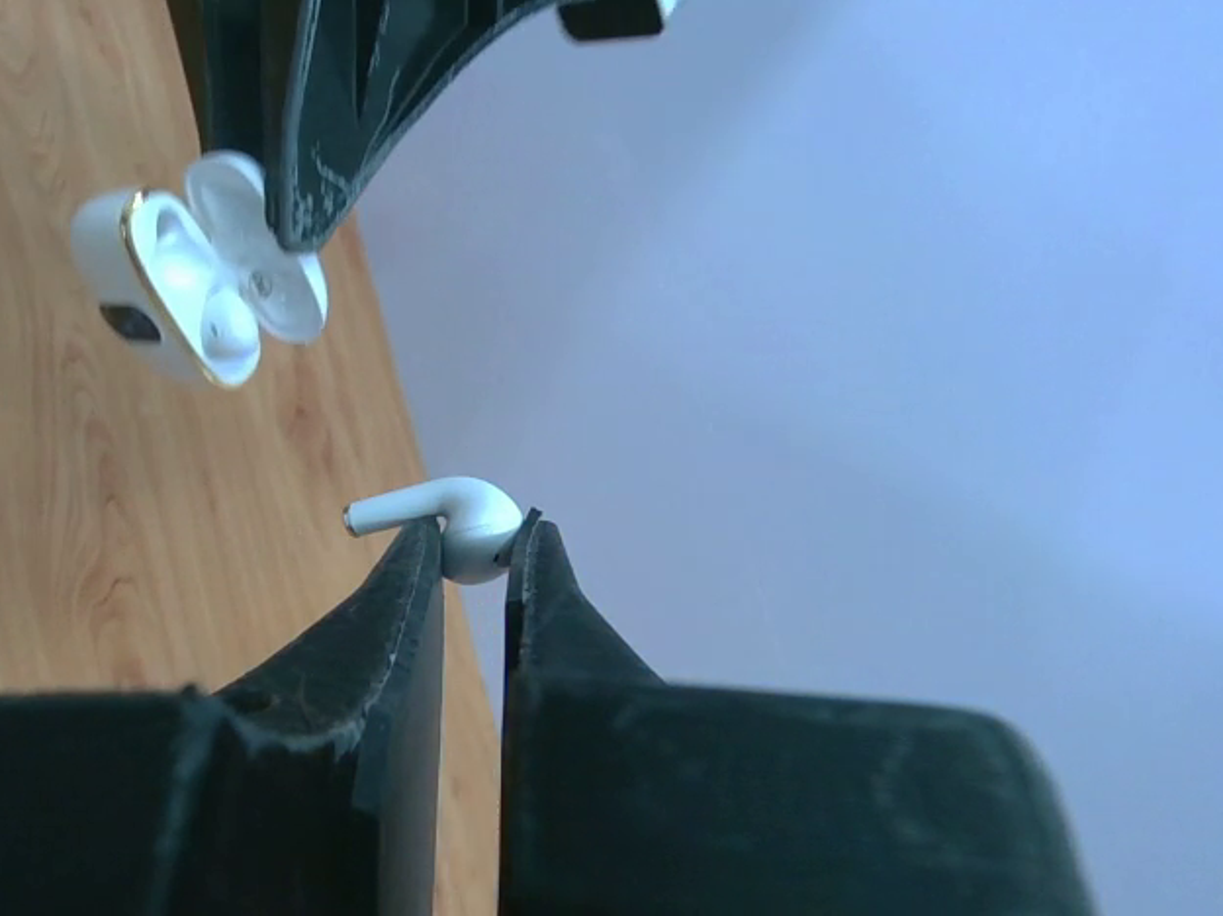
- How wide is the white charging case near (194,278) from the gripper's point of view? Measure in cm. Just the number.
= 4.5
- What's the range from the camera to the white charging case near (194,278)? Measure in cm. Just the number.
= 20.2
